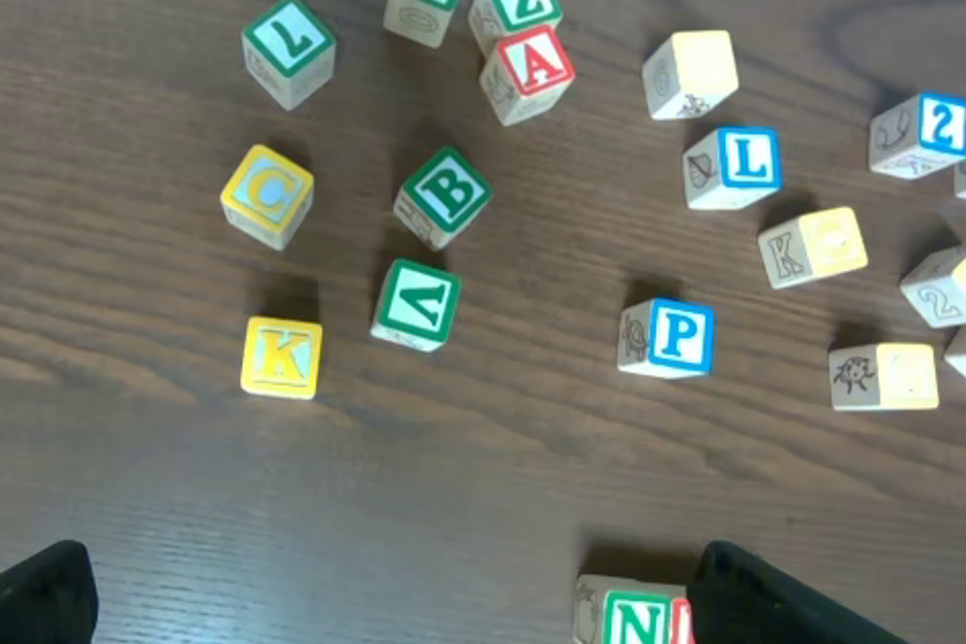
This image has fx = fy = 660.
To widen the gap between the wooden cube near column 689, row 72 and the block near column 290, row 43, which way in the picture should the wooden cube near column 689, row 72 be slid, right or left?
right
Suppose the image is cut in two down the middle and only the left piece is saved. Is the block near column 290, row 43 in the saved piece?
yes
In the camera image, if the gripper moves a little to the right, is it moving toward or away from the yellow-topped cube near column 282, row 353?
away from
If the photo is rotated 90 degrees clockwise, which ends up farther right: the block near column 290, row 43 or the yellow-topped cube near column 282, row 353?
the block
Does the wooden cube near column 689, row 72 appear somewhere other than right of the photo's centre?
no
